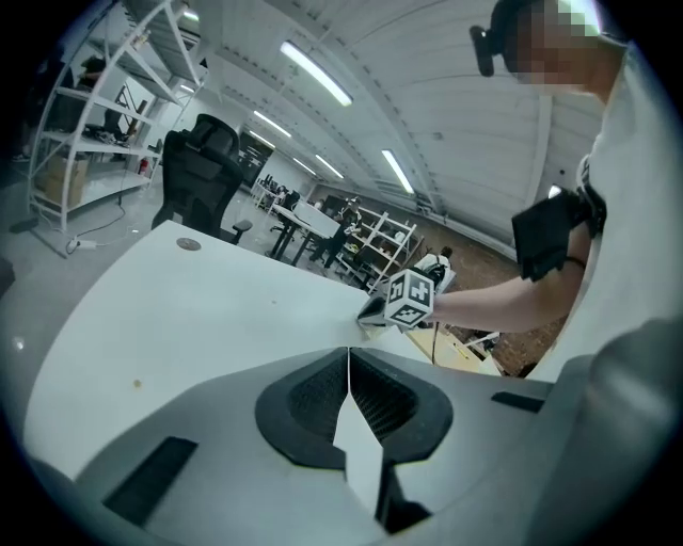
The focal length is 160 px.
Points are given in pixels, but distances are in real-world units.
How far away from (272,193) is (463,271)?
236.17 inches

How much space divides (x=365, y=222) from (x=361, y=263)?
152.9cm

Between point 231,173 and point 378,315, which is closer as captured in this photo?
point 378,315

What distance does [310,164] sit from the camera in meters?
5.072

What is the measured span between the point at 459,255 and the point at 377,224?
2.242m

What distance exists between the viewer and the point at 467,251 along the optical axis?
315.8 centimetres

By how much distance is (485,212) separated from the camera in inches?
98.46

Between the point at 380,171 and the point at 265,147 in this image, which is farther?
the point at 265,147

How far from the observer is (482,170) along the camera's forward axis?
171.9 centimetres

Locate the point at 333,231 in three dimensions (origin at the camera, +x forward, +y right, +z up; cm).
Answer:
(239.7, -17.8, 58.2)

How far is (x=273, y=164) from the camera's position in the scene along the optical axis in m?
4.930

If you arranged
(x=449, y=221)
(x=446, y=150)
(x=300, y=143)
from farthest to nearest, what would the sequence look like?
(x=300, y=143) > (x=449, y=221) > (x=446, y=150)

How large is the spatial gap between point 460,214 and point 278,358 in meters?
4.357

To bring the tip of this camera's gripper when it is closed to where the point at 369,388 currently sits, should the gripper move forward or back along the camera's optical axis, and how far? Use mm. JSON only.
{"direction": "back", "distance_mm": 30}

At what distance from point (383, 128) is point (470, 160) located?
59.84 inches

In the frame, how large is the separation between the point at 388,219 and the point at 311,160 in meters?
3.508

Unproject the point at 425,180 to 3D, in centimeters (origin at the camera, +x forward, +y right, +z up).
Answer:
(281.7, 160.5, 180.7)

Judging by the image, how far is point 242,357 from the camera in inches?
6.91

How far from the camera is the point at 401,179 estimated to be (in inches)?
114.58

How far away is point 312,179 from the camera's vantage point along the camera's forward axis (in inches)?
212.36

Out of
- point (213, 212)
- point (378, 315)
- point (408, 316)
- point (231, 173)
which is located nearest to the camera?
point (408, 316)

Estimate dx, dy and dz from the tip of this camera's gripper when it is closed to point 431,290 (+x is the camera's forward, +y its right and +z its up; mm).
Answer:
(169, 152, 16)

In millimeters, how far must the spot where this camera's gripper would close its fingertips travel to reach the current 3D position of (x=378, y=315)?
263

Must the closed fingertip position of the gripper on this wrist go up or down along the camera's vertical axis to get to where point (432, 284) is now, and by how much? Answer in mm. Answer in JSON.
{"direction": "up", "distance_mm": 27}

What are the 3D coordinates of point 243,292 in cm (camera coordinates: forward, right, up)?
(28.4, -19.8, -4.4)

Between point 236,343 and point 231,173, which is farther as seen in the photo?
point 231,173

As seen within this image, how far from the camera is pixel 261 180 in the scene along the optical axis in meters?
4.968
